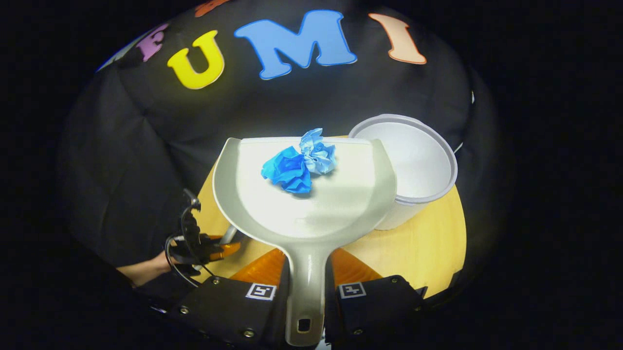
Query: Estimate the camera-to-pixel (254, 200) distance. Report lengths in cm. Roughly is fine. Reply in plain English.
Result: Estimated at 16 centimetres.
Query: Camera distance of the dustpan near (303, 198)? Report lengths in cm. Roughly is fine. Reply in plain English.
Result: It's roughly 17 centimetres from the lens.
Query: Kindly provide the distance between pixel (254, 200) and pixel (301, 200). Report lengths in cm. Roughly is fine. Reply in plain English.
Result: approx 5 centimetres
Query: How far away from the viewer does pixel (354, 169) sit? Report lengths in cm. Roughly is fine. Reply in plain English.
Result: Close to 18 centimetres.
